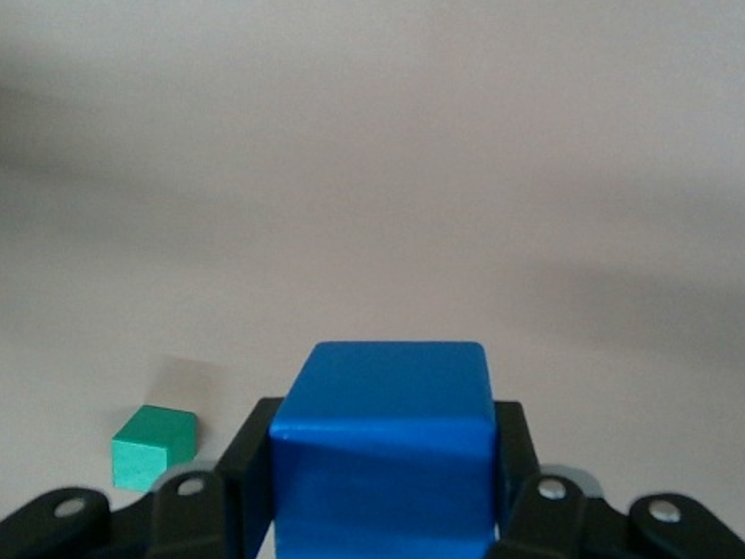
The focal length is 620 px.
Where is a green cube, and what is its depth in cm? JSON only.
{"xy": [154, 439], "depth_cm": 50.8}
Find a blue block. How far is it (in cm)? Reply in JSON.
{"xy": [383, 430], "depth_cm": 12.9}
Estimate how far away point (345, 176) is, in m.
0.473
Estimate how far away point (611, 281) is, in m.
0.479
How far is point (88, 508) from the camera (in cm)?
10.8
